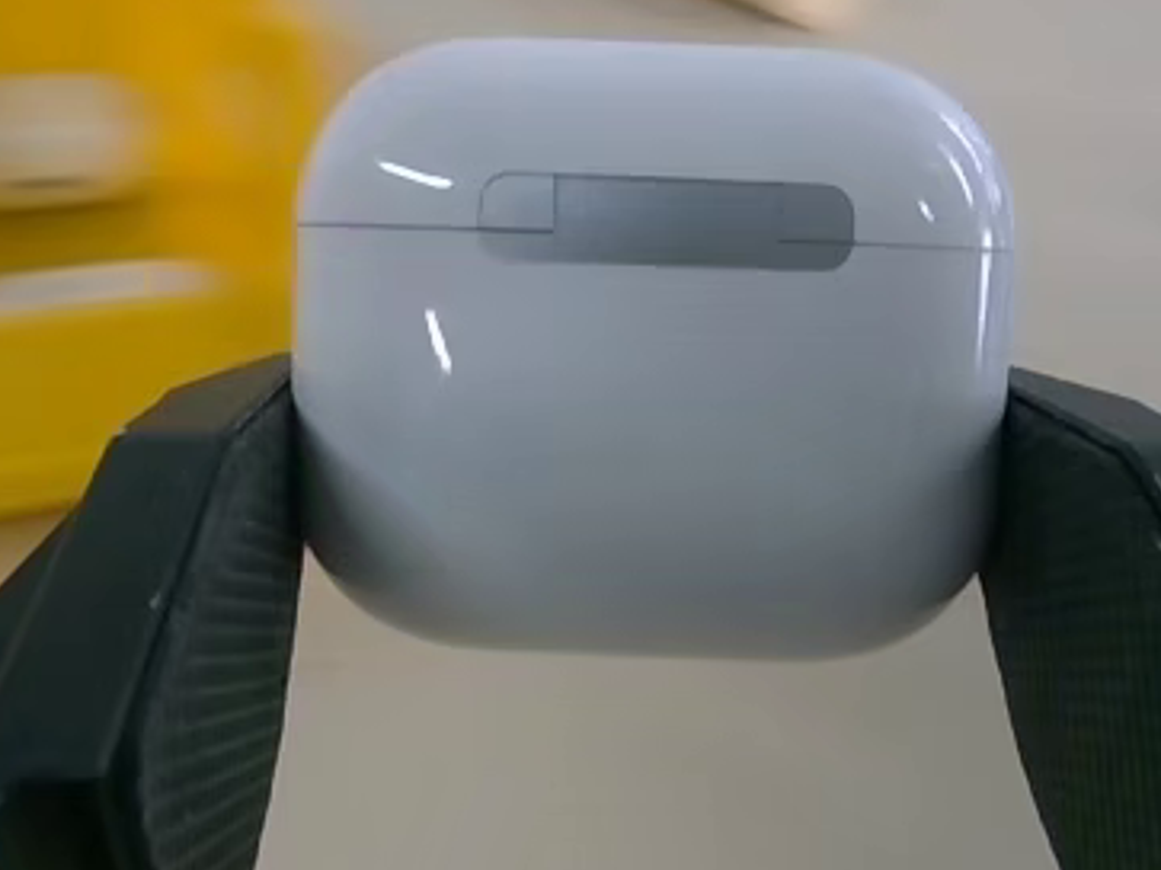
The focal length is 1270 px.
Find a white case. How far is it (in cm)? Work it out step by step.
Location: (650, 356)
Opposite edges: (295, 334), (1004, 361)
Apparent span = √((1004 − 295)² + (361 − 334)²) = 710 px
True span ≈ 4.9 cm
Depth = focal length × true span / apparent span = 1270 × 4.9 / 710 = 8.8 cm
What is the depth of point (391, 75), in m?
0.09
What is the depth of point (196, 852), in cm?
6.7
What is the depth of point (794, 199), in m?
0.09
